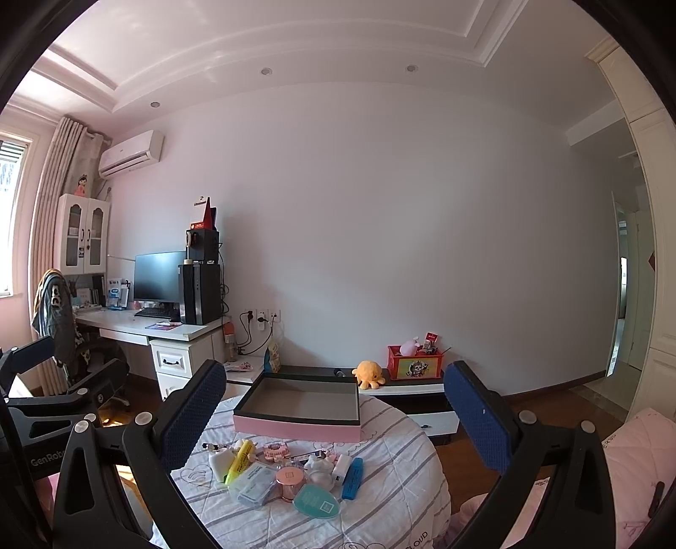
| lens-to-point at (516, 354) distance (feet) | 5 |
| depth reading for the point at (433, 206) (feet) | 5 |
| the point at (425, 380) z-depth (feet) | 5 |
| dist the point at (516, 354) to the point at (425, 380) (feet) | 3 |
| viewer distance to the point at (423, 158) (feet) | 5 |
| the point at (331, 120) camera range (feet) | 5 |
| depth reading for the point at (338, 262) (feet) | 5 |
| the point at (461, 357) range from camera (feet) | 5 |
